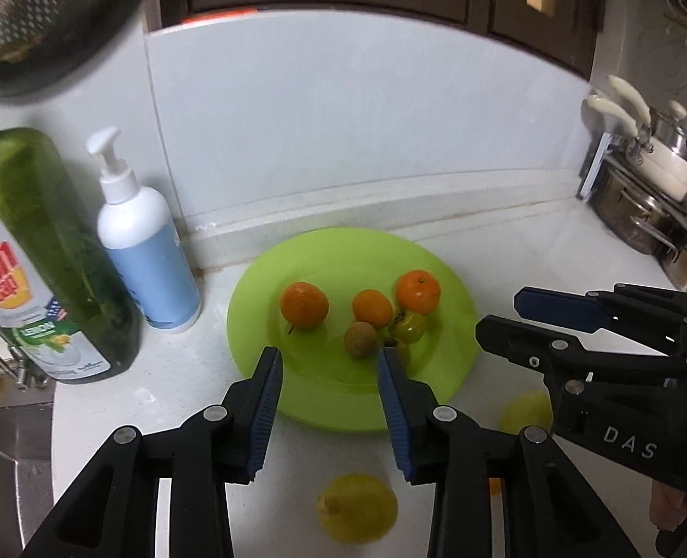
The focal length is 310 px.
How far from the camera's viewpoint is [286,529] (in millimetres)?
155

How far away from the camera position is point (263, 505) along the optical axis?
16.5cm

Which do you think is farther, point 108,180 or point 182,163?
point 182,163

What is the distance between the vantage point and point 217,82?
206 mm

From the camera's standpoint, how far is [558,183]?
47.0 centimetres

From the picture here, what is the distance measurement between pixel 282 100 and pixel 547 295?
255 millimetres

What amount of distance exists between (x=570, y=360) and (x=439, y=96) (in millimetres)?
310

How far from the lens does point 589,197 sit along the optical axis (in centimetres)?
50.0

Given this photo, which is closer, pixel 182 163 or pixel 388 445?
pixel 388 445

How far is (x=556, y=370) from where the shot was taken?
3.62 inches

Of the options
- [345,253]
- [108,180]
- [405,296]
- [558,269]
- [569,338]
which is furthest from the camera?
[558,269]

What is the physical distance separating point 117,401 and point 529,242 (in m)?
0.530

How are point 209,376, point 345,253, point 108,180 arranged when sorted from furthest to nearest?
point 345,253, point 209,376, point 108,180

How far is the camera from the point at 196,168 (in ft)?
0.832

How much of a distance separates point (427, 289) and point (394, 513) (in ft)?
0.601

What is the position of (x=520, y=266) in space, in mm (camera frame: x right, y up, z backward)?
(228, 16, -353)

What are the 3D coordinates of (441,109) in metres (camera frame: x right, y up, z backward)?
(0.113, 0.193, -0.304)

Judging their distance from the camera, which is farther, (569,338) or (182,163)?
(182,163)

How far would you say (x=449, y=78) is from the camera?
27.8 centimetres

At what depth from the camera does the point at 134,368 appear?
0.229 m

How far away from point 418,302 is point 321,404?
0.393 ft

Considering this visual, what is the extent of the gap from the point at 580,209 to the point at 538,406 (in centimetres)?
52.8

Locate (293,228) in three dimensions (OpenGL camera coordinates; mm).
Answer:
(-53, 54, -328)
